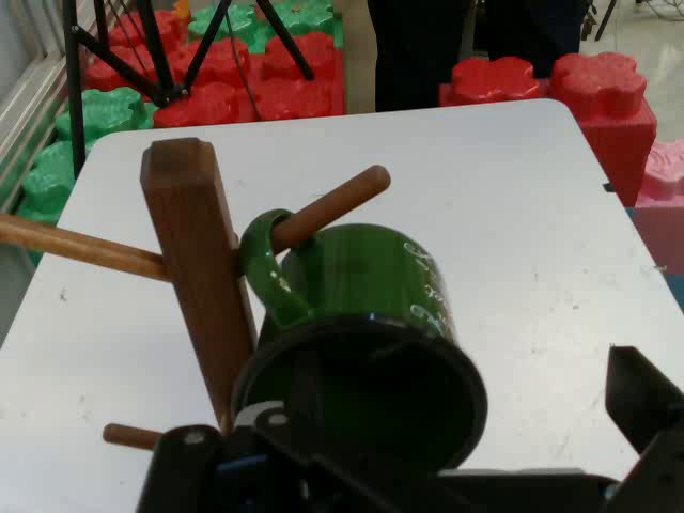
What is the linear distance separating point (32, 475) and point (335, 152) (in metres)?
0.460

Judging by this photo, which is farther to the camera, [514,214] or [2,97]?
[2,97]

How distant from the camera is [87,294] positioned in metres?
0.622

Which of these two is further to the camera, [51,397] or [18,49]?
[18,49]

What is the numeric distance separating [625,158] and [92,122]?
851 mm

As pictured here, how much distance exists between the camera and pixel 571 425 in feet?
1.572

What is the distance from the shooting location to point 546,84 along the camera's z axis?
1.016m

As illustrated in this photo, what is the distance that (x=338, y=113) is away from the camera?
1029mm

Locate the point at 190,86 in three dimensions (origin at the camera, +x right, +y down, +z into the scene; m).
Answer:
(-0.258, -0.289, 1.104)

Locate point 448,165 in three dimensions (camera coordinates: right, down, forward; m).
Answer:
(0.119, -0.103, 0.730)

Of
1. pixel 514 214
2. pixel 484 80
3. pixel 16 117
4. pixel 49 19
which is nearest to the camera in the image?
pixel 514 214

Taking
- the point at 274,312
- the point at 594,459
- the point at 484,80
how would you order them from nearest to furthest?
the point at 274,312
the point at 594,459
the point at 484,80

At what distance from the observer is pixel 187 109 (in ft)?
3.455

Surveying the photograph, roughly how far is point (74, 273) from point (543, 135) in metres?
0.537

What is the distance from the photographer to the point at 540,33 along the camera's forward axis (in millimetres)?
1107

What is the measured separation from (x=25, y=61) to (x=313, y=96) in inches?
21.58

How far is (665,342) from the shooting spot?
20.83 inches

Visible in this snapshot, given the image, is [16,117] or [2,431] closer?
[2,431]

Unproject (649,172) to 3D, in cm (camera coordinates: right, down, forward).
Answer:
(48.1, -13.1, 102.3)

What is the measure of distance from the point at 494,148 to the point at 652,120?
1.066ft

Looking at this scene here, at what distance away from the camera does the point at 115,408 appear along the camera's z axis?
0.522m

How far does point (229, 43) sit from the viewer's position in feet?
3.972

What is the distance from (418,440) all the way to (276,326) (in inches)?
3.25
